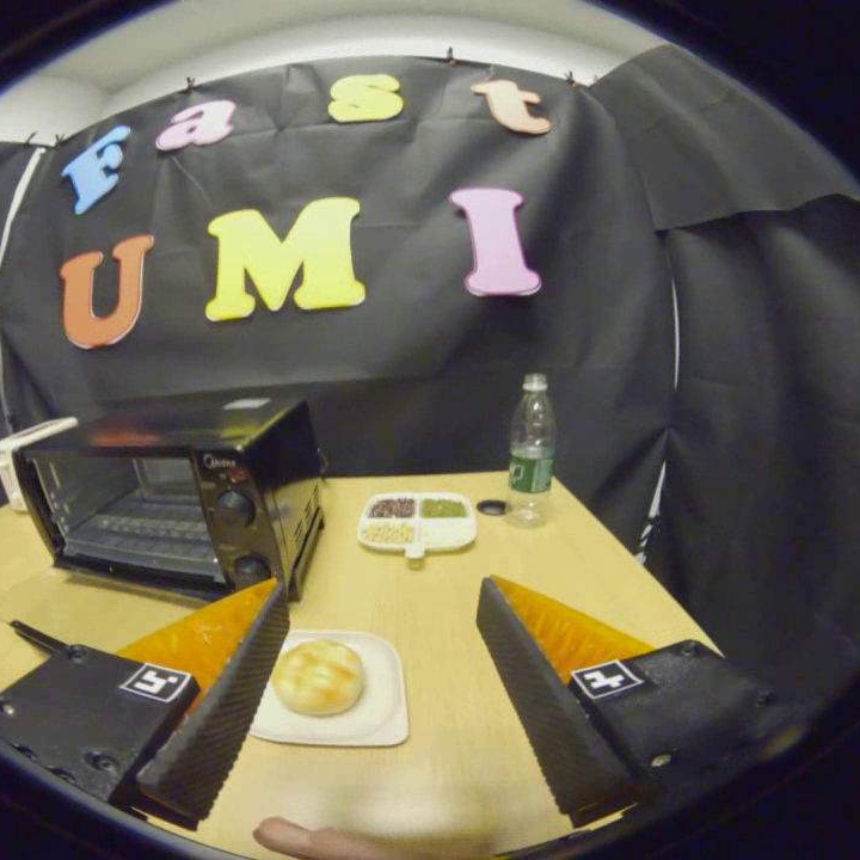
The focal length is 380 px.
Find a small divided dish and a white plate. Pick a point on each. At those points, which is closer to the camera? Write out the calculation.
Small divided dish: at (415, 523), depth ~ 50.9 cm
White plate: at (372, 724), depth ~ 20.0 cm
Depths: 20.0 < 50.9
Answer: white plate
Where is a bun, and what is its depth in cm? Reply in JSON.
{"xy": [319, 673], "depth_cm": 21.1}
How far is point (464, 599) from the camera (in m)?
0.361
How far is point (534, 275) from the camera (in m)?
0.696
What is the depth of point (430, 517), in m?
0.527
